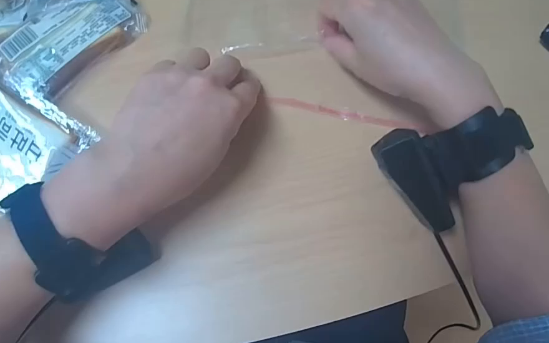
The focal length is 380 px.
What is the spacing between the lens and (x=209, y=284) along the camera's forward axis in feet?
0.825

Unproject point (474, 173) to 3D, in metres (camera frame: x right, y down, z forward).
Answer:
(0.125, -0.002, 0.215)

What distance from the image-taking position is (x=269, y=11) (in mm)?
309

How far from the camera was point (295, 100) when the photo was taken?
28.7 cm

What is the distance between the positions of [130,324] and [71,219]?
10.9cm

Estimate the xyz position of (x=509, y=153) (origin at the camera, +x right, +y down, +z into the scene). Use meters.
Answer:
(0.145, -0.015, 0.203)

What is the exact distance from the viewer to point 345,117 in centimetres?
28.4

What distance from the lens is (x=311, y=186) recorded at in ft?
0.883

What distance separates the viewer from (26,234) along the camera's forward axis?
165mm

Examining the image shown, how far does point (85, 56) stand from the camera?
0.282 meters

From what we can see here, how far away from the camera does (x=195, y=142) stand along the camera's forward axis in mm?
205

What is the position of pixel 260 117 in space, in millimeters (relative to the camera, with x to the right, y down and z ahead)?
(-10, -40, 285)

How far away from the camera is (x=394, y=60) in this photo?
222 millimetres

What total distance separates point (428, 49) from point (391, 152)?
6.8cm
